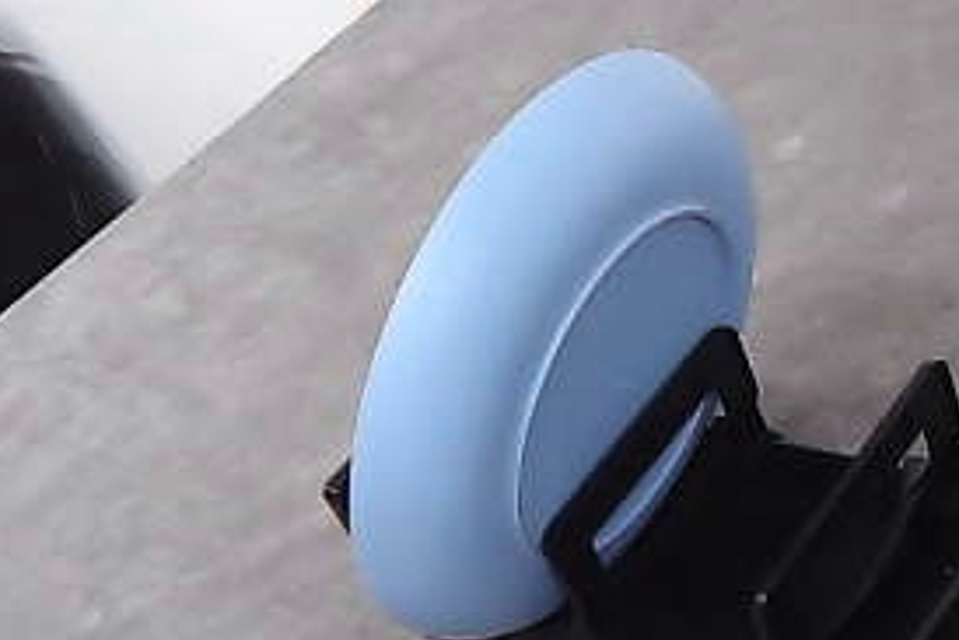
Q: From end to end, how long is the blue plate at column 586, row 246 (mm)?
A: 185 millimetres
